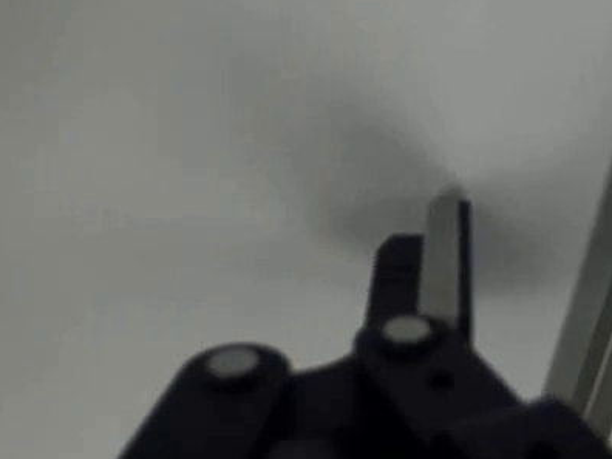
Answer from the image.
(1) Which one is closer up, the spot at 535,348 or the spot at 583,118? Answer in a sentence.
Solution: It looks like the spot at 583,118 is nearer.
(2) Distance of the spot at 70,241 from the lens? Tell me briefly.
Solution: 7 inches or so.
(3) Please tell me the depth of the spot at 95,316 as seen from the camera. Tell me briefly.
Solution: 7 inches.
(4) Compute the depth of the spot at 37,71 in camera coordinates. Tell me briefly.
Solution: About 6 inches.
